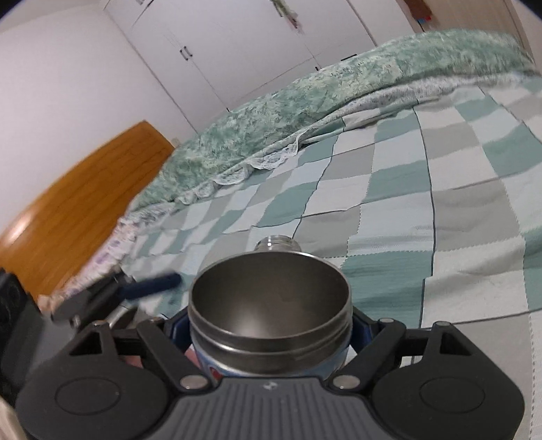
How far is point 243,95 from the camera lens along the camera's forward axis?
1.886 metres

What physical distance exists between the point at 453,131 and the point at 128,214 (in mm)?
1305

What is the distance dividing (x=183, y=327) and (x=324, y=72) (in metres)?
0.805

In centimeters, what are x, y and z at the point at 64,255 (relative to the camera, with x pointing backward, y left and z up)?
(-107.1, 112.3, -16.1)

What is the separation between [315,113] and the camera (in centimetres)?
66.7

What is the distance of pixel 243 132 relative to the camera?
912mm

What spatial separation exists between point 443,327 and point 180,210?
87.8 cm

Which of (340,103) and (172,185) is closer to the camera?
(340,103)

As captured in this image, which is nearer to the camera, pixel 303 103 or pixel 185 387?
pixel 185 387

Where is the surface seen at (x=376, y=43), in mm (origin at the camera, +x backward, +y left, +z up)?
(-1293, -668, 1162)

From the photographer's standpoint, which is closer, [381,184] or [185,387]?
[185,387]

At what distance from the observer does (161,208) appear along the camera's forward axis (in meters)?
1.031

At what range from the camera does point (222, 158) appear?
36.55 inches

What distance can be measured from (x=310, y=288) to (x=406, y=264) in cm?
14.7

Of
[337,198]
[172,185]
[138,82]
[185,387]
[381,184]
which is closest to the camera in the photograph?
[185,387]

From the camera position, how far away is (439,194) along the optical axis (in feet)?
0.880

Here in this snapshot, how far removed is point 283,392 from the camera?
0.163 ft

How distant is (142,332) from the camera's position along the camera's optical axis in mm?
77

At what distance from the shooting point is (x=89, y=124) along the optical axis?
144.8 cm

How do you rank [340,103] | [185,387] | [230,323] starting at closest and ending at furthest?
[185,387] < [230,323] < [340,103]

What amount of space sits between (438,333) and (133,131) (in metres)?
2.079

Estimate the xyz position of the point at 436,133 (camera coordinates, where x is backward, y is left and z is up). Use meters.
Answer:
(-0.374, -0.288, 0.160)

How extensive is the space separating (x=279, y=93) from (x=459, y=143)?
2.182 ft
